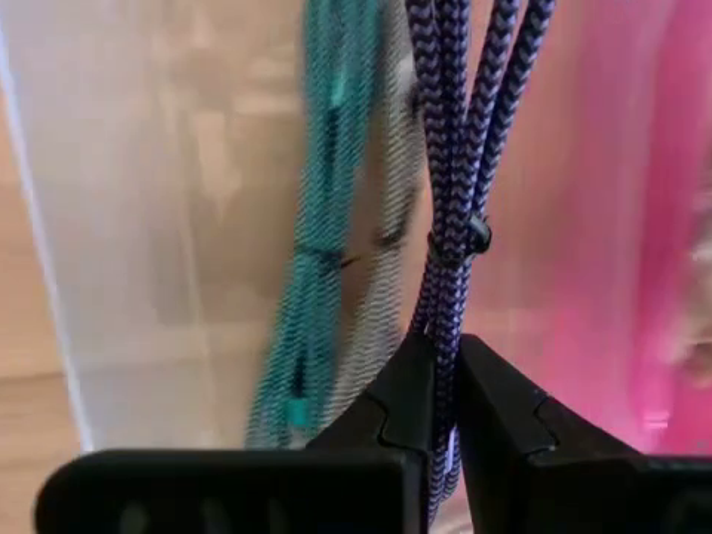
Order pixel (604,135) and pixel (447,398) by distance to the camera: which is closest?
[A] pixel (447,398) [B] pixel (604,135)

A

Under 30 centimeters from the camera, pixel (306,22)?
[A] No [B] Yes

B

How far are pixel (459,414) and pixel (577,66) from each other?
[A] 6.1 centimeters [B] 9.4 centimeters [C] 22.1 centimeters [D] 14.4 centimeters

D

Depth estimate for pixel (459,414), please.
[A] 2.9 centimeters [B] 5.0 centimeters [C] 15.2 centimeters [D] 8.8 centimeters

D

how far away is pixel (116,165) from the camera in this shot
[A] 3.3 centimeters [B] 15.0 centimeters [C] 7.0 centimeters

B

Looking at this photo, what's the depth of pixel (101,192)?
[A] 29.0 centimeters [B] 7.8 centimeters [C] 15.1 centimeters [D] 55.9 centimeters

C

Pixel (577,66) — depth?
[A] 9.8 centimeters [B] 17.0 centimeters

B

